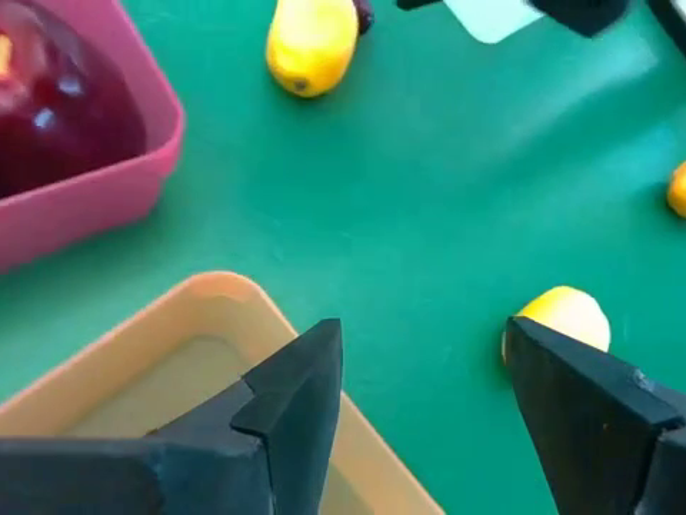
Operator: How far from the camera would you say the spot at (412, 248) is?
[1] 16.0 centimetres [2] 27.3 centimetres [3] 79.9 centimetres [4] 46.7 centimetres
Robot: 2
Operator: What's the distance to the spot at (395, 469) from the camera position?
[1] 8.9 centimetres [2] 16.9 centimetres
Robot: 2
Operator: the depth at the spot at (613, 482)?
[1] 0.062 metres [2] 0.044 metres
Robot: 1
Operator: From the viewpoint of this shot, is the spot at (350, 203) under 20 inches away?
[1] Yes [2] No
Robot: 1
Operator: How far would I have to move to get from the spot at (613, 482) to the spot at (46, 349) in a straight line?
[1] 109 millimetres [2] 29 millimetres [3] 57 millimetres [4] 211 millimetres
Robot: 4
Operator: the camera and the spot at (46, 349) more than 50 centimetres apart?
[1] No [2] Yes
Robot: 1
